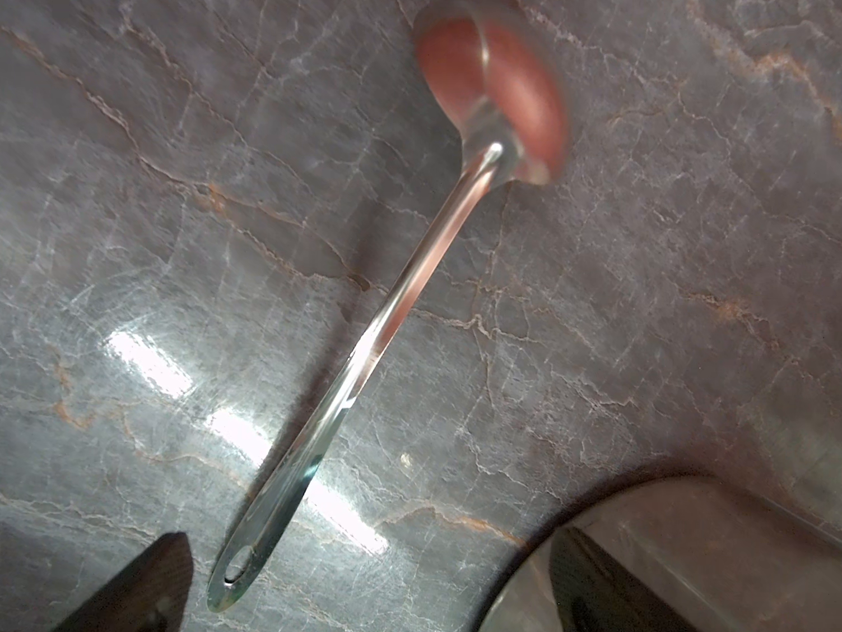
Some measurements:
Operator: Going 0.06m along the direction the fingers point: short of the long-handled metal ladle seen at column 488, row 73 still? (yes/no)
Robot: yes
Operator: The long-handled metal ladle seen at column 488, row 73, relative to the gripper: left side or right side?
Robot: right
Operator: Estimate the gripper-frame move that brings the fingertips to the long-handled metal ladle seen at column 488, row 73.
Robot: right 0.039m; up 0.103m; forward 0.084m
